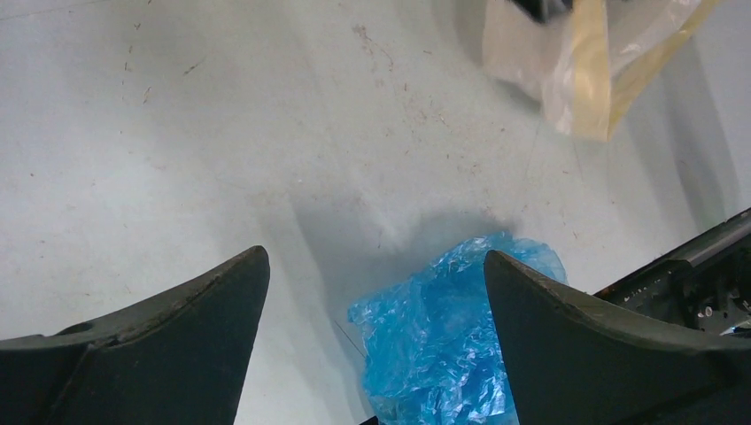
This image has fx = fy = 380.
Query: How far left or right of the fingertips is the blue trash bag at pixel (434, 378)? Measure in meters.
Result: right by 0.037
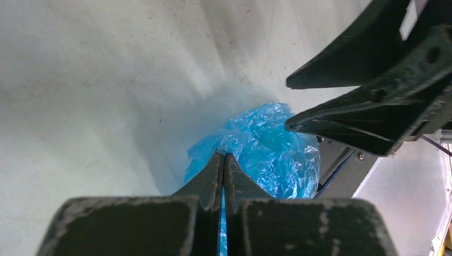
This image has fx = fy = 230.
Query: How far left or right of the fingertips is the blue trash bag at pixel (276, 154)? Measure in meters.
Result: right by 0.044
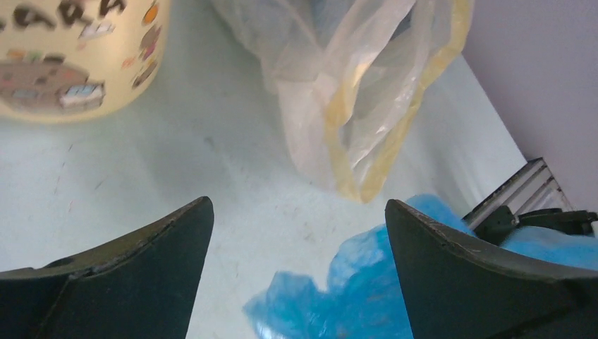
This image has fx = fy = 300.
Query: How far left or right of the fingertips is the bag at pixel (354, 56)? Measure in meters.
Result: right by 0.059
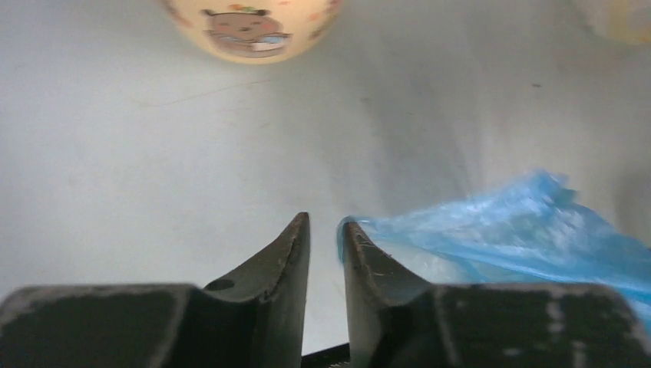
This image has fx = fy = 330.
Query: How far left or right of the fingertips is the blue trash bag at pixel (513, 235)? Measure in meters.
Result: right by 0.235
